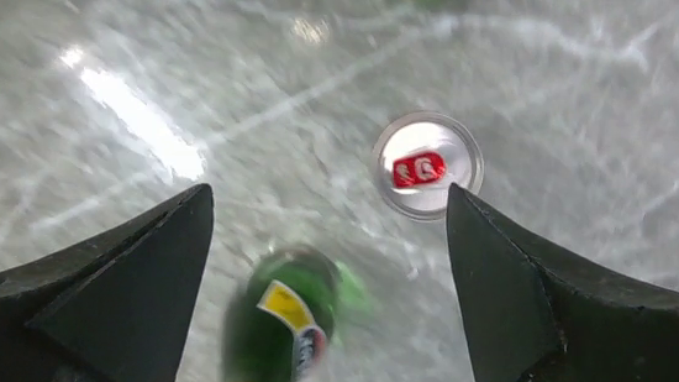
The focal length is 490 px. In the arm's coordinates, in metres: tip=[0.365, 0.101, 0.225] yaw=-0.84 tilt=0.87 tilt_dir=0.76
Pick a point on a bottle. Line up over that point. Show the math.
Bottle: pixel (280, 314)
Spot straight below the gripper: (350, 157)
Offset right in the picture ≈ -0.032 m
Offset up in the picture ≈ -0.075 m
Picture right, in the arm's axes = (cos(yaw), sin(yaw)) = (cos(-0.84), sin(-0.84)) = (0.667, -0.745)
Picture up, in the arm's axes = (-sin(yaw), cos(yaw)) = (0.745, 0.667)
Move = offset right × picture right + offset up × picture up = -0.032 × (0.667, -0.745) + (-0.075) × (0.745, 0.667) = (-0.077, -0.026) m
Target = tip + move = (0.365, 0.101) + (-0.077, -0.026) = (0.288, 0.075) m
Distance to move = √((-0.077)² + (-0.026)²) = 0.081 m
Lined up before the move (within 0.02 m)? 0.081 ≥ 0.02, so no
